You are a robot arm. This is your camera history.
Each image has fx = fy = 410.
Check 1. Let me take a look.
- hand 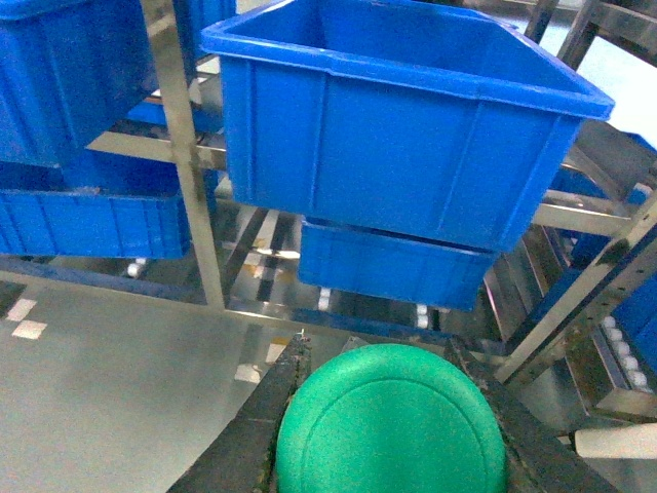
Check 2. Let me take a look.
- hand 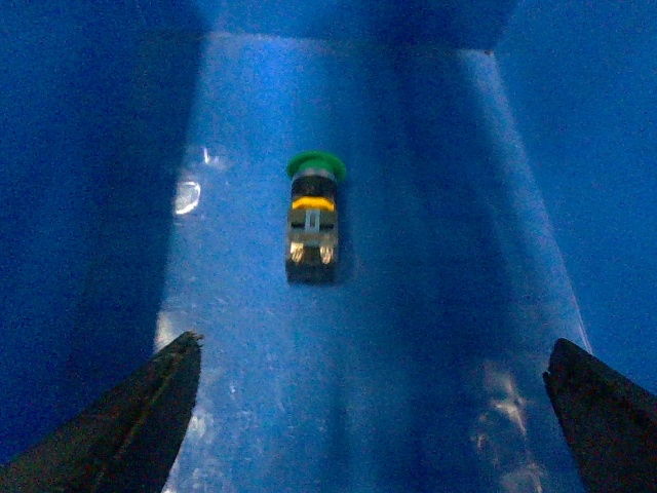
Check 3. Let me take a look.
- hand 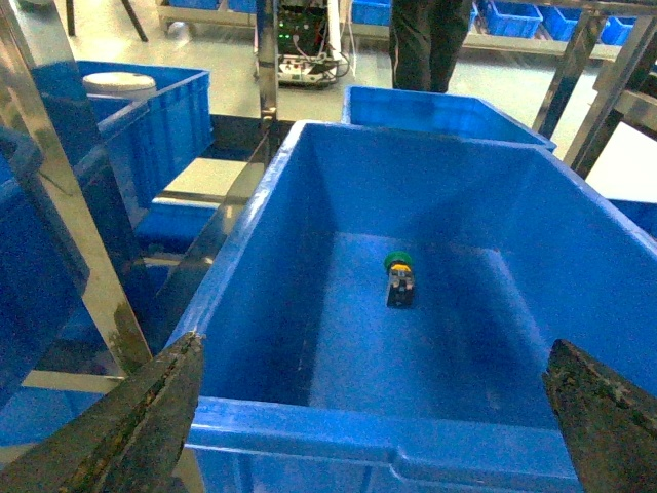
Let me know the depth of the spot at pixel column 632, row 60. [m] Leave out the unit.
0.811
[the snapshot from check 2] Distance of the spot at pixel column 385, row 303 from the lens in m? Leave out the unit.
0.265
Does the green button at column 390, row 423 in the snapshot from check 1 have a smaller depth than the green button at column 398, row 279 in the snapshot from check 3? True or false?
True.
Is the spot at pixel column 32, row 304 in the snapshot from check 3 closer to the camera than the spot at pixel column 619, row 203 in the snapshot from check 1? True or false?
True.
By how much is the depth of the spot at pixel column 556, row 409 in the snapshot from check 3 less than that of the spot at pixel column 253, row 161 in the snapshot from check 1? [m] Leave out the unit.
0.314
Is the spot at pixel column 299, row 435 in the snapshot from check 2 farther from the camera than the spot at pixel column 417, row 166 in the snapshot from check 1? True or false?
False.
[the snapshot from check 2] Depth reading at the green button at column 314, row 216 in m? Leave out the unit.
0.245
